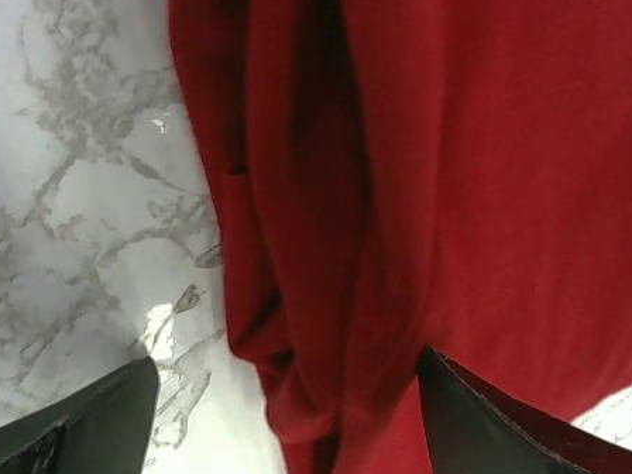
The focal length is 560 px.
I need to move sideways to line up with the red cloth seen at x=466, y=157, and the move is 5 centimetres to the right.
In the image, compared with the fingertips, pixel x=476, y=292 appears higher.
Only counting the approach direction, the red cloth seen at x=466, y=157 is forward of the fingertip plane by 4 centimetres.
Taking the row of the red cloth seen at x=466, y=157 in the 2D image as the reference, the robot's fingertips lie below it.
